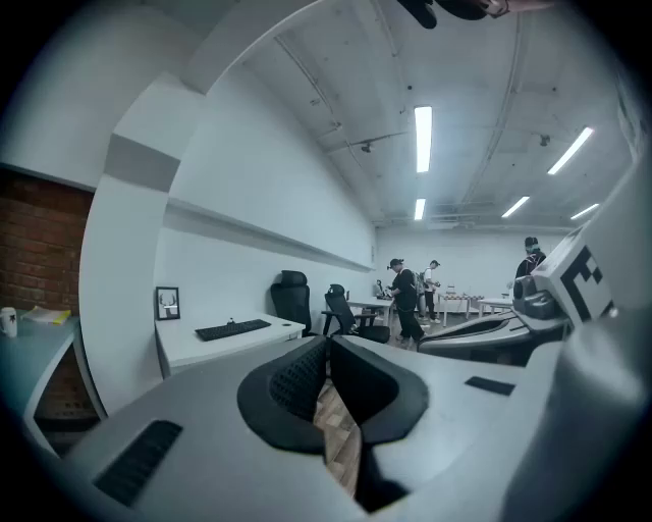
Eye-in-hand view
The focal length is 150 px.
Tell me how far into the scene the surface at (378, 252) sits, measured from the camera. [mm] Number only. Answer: 5164
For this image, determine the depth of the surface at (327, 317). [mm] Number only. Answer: 1596
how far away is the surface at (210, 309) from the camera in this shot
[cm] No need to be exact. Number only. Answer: 95
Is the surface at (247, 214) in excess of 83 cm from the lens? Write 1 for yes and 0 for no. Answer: 1
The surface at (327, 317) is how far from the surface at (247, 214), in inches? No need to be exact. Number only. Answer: 50
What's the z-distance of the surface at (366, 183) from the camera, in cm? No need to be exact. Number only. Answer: 309
